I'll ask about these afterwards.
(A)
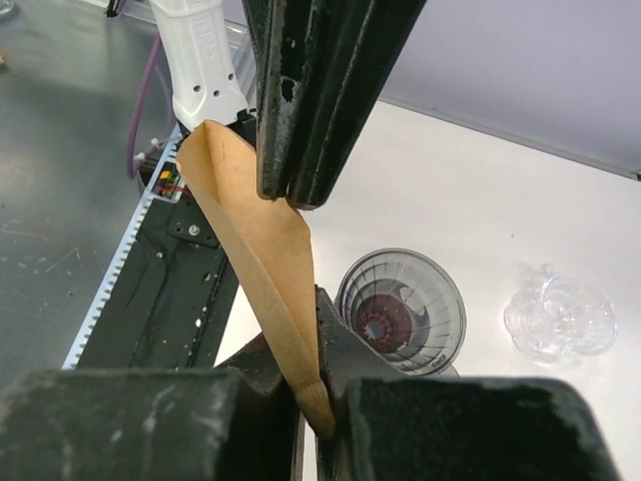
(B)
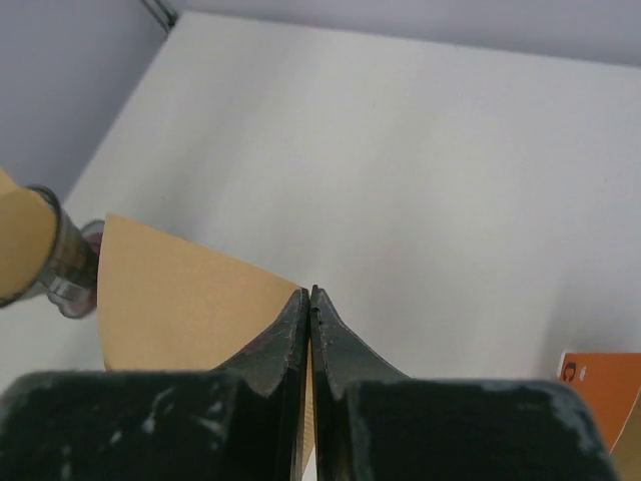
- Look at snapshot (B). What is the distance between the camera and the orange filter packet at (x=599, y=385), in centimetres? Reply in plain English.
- Roughly 25.7 centimetres.
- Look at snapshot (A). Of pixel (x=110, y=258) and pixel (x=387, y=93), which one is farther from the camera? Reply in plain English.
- Pixel (x=387, y=93) is deeper.
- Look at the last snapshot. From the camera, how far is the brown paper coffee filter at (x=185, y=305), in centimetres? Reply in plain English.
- It's about 16.3 centimetres away.
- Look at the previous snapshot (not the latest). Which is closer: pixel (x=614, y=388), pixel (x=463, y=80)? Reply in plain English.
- I'd say pixel (x=614, y=388).
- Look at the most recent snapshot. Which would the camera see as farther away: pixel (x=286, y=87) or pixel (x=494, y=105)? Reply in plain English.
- I'd go with pixel (x=286, y=87).
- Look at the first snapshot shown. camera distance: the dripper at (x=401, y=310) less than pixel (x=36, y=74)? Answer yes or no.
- yes
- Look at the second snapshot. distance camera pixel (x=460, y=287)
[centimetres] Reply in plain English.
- It's about 38.7 centimetres away.
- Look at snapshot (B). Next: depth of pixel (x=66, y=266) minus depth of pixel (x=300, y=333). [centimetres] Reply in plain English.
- 20.8 centimetres.
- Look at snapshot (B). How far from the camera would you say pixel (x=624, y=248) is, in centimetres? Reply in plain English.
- It's 35.2 centimetres away.
